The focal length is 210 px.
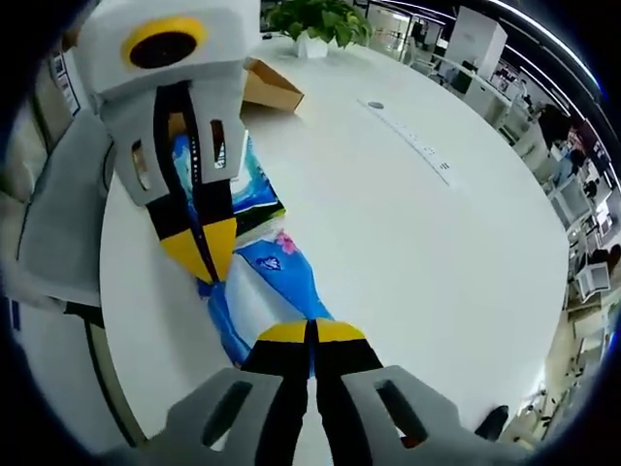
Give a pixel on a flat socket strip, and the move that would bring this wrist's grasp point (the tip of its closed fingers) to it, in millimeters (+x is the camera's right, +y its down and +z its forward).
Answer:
(424,152), offset (197, -197, 190)

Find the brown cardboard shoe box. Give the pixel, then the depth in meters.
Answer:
[270, 88], 0.258 meters

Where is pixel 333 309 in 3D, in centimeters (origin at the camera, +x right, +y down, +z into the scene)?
(2.1, 7.8, 18.8)

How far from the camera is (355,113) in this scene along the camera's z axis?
0.361m

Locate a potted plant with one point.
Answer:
(312, 21)

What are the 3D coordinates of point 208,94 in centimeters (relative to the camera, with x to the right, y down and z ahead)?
(-5.3, -6.9, 7.8)

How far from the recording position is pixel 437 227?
24.1cm

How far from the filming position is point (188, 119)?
0.087 m

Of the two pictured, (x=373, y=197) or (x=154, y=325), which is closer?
(x=154, y=325)

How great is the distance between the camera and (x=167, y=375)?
0.443 ft

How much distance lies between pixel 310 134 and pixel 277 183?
120mm

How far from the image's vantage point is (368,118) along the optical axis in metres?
0.353

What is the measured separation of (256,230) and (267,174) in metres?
0.090

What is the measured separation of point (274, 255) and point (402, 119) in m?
0.404

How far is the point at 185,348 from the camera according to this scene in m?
0.155

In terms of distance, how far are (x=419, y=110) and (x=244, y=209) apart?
0.509 metres

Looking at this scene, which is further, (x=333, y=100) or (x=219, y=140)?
(x=333, y=100)

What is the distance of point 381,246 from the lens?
224 millimetres

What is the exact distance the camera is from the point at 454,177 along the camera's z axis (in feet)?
0.972
